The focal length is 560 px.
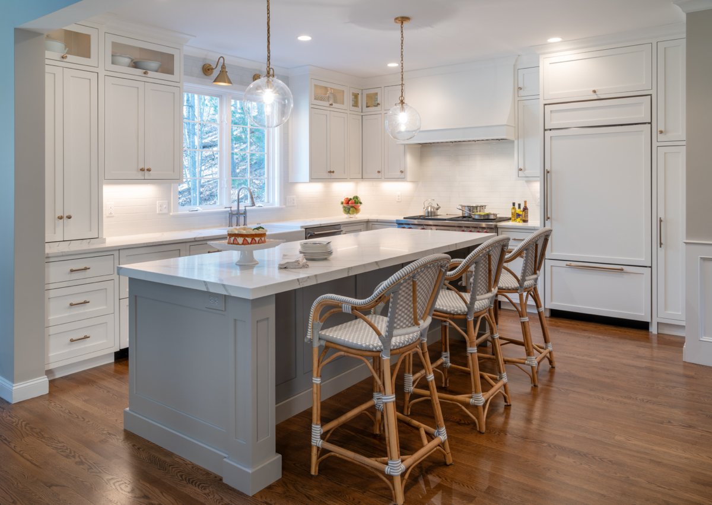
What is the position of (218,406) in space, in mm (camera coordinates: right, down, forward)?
(-632, 706, 2545)

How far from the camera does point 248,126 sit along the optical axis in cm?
602

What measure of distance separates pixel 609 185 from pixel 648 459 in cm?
306

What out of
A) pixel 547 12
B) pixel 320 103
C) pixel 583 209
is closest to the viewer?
pixel 547 12

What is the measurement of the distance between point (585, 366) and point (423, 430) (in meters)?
1.92

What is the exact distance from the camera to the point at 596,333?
4953mm

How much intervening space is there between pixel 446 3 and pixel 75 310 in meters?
3.48

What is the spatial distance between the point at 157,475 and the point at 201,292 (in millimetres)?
854

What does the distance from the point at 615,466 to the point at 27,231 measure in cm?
355

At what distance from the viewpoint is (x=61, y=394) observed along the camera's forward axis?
11.6 feet

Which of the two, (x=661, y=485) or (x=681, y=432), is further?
(x=681, y=432)

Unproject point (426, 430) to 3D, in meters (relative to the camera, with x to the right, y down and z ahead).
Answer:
(0.35, 0.88, 2.73)

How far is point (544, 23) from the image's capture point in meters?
4.62

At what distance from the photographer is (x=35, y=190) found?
347 centimetres

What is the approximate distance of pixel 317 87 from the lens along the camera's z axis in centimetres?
632

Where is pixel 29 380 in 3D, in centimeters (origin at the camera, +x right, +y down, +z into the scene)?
(-204, 80, 348)

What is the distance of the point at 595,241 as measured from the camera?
5195mm

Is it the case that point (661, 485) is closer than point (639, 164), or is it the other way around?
point (661, 485)

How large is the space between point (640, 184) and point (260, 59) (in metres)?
3.89

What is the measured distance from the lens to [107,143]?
429 cm

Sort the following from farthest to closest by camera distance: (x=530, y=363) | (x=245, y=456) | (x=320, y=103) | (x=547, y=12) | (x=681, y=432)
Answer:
1. (x=320, y=103)
2. (x=547, y=12)
3. (x=530, y=363)
4. (x=681, y=432)
5. (x=245, y=456)

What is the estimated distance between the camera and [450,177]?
6695 millimetres

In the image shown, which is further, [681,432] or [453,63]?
[453,63]
